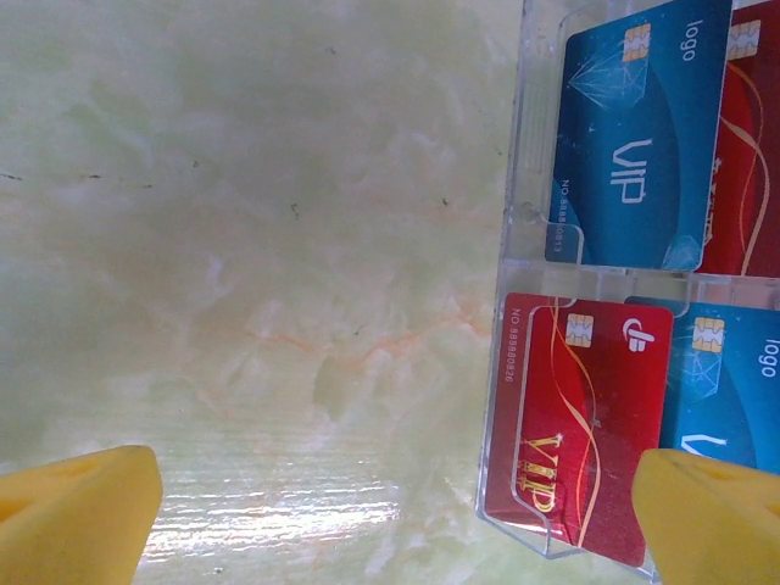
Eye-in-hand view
Prompt: For a two-finger grasp, how wide is the red card located at 597,354?
Response: My estimate is 1.7 in.

Prompt: How much length does the red card located at 597,354 have?
Response: It comes to about 3.3 in.

Prompt: Estimate depth: the blue card located at 642,73.
Response: I'd say 6.2 in.

Prompt: Looking at this photo, what's the depth of the red card located at 597,354?
Response: It's roughly 6.3 in from the lens.

